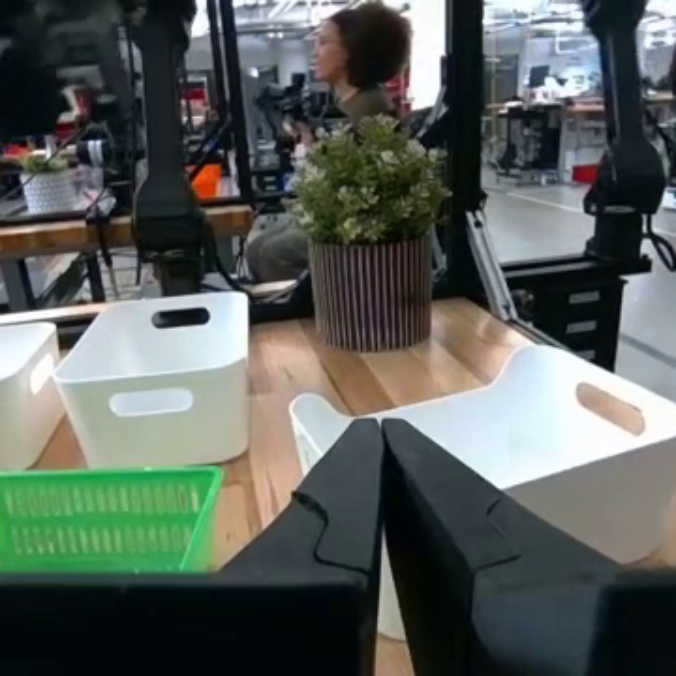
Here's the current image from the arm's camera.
- How wide does the potted plant at (x=370, y=188) measure?
- ~13.8 cm
- longest dimension the potted plant at (x=370, y=188)
- ~24.3 cm
- How far does the green basket at (x=121, y=519) sit from the potted plant at (x=370, y=188)?
- ~38.4 cm
